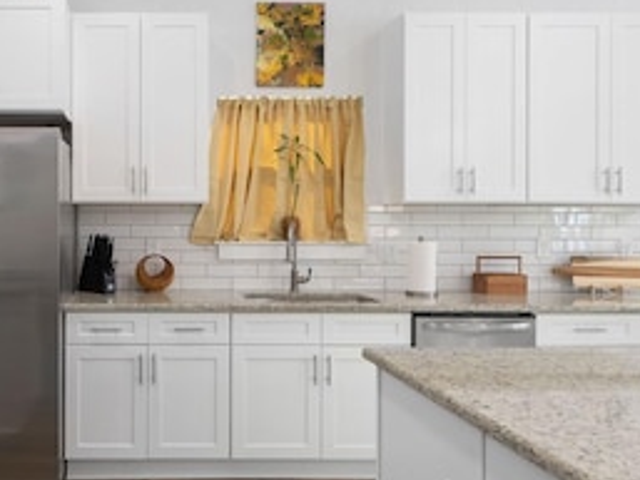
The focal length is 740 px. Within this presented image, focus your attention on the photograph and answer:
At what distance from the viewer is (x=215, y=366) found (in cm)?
360

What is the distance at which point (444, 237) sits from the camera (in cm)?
455

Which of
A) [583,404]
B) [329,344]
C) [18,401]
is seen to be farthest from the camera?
[329,344]

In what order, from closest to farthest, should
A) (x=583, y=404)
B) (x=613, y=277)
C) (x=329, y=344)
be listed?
(x=583, y=404) < (x=329, y=344) < (x=613, y=277)

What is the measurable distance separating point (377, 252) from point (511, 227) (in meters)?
0.77

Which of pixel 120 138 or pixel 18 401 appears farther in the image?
pixel 120 138

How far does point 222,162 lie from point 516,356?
95.3 inches

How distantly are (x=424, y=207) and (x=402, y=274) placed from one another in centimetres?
41

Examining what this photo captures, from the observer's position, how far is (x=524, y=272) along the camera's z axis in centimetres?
464

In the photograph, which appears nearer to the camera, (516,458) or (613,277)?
(516,458)

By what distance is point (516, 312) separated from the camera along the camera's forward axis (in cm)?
393

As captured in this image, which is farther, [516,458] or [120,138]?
[120,138]

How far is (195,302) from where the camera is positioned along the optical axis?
3.61 metres

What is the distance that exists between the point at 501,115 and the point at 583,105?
1.41 feet

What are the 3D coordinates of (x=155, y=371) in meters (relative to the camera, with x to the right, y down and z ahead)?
(-0.80, 0.64, 3.52)

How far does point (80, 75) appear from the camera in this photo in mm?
3688

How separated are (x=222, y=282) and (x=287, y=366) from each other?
0.78 m

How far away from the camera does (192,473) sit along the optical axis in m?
3.65

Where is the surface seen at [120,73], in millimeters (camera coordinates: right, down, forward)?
(-1045, -879, 3733)

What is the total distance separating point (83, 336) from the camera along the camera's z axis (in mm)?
3415

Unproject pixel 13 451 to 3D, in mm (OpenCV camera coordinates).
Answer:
(-1394, 978, 3179)

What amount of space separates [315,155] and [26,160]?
176cm

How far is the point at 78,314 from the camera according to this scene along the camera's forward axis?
341cm
